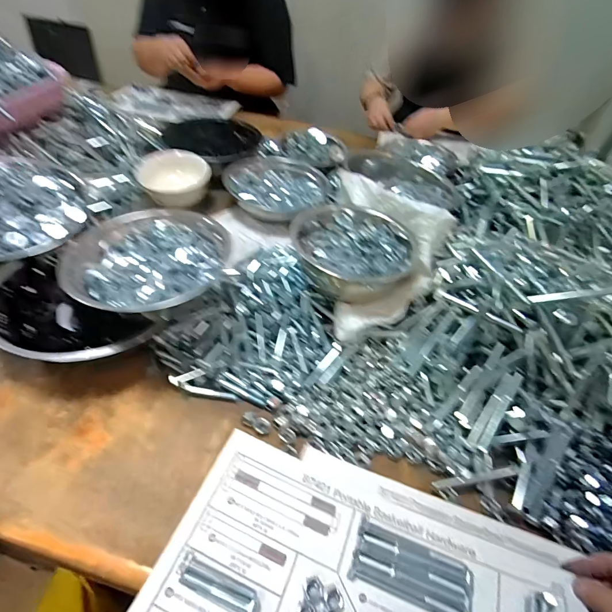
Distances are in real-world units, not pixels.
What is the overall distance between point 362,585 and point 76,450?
34.0 cm

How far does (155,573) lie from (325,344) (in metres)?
0.31

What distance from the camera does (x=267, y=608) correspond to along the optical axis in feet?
1.12

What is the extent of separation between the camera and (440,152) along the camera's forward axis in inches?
34.67

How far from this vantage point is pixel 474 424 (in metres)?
0.48

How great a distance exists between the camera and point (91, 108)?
909 mm

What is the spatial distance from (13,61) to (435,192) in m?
0.86

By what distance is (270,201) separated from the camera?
2.713 feet

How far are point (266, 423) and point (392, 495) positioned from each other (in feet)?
0.55

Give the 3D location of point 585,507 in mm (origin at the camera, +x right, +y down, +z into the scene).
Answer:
(319, 230, 439)

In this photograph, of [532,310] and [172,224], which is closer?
[532,310]

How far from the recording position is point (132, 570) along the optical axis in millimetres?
363

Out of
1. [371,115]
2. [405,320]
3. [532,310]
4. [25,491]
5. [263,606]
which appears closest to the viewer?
[263,606]

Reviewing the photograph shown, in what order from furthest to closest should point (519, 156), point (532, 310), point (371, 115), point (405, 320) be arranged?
1. point (371, 115)
2. point (519, 156)
3. point (405, 320)
4. point (532, 310)

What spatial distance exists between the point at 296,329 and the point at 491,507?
317mm

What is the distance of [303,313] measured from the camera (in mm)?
543

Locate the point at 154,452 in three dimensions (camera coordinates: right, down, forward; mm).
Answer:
(-178, 173, 451)

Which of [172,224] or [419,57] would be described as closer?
[172,224]

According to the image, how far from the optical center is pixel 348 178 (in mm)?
622

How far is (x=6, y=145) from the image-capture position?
29.75 inches

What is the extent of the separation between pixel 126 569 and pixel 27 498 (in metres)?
0.13

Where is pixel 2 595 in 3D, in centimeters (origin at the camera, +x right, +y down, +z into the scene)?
(-72.0, 68.7, 91.2)

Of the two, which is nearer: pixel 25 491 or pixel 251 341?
pixel 25 491
